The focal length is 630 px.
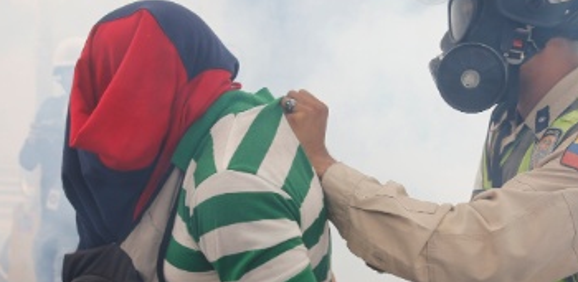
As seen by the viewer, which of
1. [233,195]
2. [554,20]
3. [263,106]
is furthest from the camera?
[554,20]

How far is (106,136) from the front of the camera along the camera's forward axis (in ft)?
3.77

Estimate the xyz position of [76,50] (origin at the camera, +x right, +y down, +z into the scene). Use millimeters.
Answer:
(-1545, -660, 4532)

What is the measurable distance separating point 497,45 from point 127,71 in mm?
1014

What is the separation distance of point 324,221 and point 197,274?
0.34 metres

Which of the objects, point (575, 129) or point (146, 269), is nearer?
point (146, 269)

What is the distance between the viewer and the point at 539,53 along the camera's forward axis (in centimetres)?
172

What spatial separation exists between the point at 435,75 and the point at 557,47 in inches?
13.0

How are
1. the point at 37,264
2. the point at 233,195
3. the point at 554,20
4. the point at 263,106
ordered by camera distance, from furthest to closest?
the point at 37,264, the point at 554,20, the point at 263,106, the point at 233,195

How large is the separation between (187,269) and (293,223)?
0.71ft

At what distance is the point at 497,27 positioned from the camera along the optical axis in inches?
66.5

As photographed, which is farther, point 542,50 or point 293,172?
point 542,50

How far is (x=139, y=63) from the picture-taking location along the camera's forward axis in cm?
118

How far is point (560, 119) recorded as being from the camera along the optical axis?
159 cm

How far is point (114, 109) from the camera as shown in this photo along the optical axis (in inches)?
45.6

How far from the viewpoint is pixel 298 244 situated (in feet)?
3.69

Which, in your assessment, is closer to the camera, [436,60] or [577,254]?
[577,254]

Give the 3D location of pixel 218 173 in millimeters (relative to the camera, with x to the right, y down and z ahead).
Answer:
(-123, 58, 1091)

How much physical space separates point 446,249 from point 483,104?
53cm

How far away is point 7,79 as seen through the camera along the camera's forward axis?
25.5 feet

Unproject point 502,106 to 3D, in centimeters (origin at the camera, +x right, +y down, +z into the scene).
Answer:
(63, -10, 186)

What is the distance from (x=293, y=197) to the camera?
1185 mm

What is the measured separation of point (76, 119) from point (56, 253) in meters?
3.25
